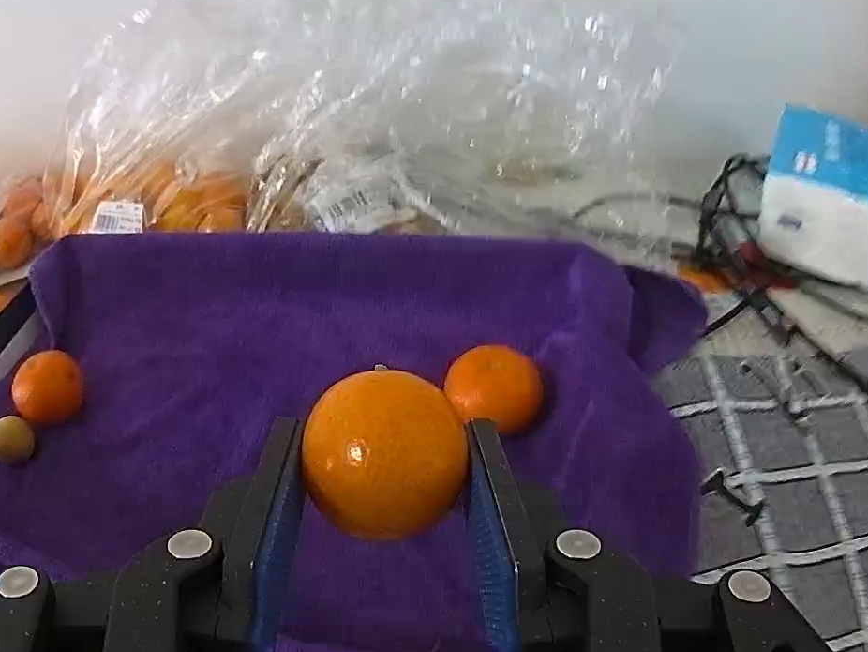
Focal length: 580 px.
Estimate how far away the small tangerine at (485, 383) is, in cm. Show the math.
Actual size: about 4.1 cm
Edge pixels: (447, 372), (544, 402)
Apparent size = sqrt((544 - 447)^2 + (402 - 372)^2) = 102 px
Distance from the camera = focal length * actual size / apparent size = 580 * 4.1 / 102 = 23.3 cm
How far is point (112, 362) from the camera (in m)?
0.295
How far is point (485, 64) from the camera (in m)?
0.317
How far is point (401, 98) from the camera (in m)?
0.347
